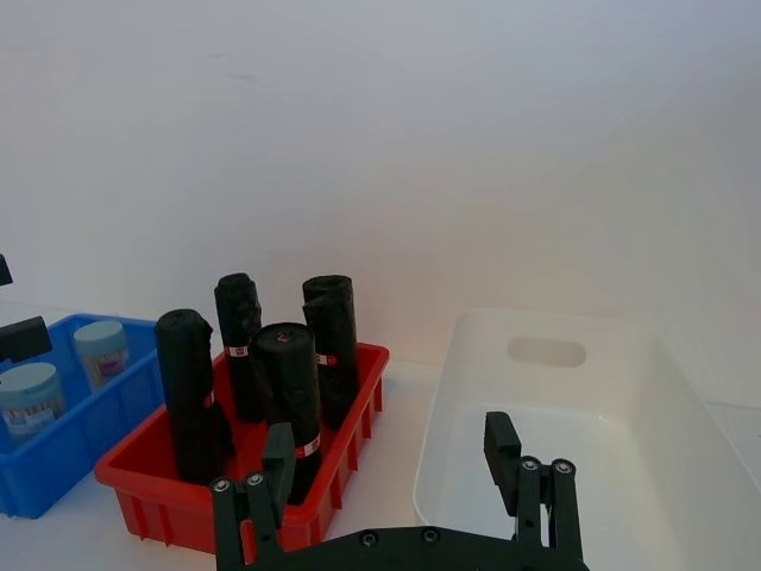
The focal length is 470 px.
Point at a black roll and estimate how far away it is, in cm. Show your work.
Pixel: (202, 437)
Edge pixels: (165, 401), (213, 393)
Size in pixels = √((213 - 165)² + (401 - 393)²) = 49 px
Actual size ≈ 3.8 cm
Distance = focal length × actual size / size in pixels = 470 × 3.8 / 49 = 36.4 cm
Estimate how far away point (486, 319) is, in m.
0.494
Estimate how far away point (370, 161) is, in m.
0.540
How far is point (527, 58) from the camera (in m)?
0.459
